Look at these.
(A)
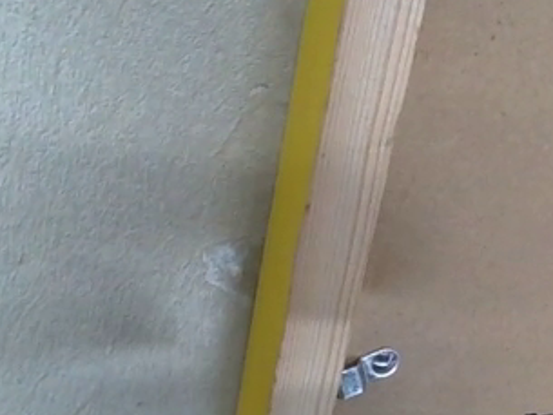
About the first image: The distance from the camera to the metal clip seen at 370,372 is 18 cm.
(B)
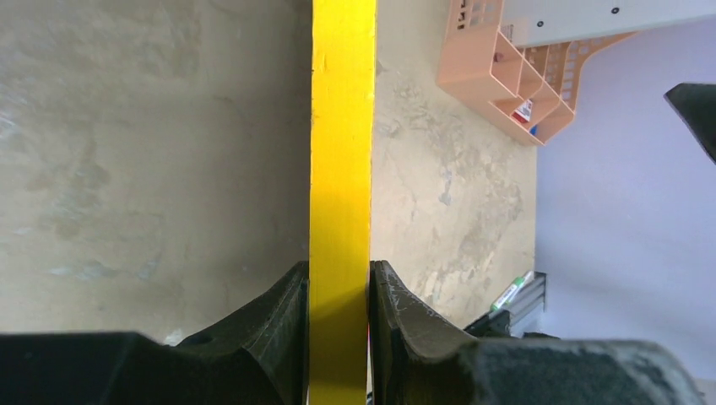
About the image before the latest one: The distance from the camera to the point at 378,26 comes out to 15 cm.
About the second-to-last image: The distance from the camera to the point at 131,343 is 17 cm.
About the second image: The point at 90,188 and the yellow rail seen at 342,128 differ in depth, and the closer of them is the yellow rail seen at 342,128.
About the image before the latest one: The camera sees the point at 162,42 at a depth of 15 cm.
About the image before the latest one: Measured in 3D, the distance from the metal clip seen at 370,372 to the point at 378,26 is 8 cm.
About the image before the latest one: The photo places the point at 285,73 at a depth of 16 cm.
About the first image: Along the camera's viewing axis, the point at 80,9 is 15 cm out.
